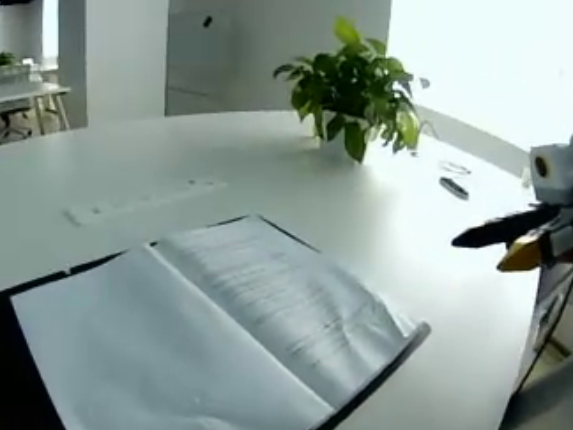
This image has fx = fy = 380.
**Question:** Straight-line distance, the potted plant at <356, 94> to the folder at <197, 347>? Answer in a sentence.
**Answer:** A string stretched from the potted plant at <356, 94> to the folder at <197, 347> would measure 76.0 cm.

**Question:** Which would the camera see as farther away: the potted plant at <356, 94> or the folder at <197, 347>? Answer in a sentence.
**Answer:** From the camera's viewpoint, the farther of the potted plant at <356, 94> and the folder at <197, 347> is the potted plant.

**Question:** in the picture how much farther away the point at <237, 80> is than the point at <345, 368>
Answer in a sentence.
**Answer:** Along the viewing axis, the point at <237, 80> lies beyond the point at <345, 368> by 285.0 cm.

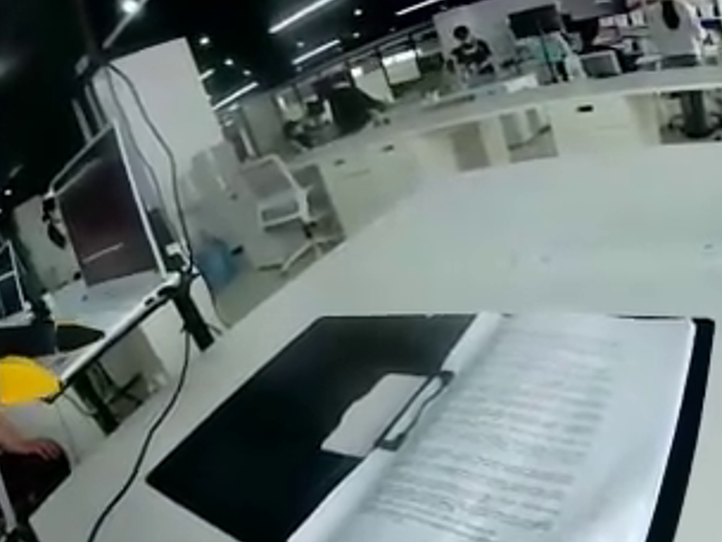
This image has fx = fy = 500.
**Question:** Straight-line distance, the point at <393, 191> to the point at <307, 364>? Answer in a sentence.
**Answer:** A string stretched from the point at <393, 191> to the point at <307, 364> would measure 240.0 cm.

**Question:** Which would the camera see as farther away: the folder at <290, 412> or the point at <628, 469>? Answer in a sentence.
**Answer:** From the camera's viewpoint, the farther of the folder at <290, 412> and the point at <628, 469> is the folder at <290, 412>.

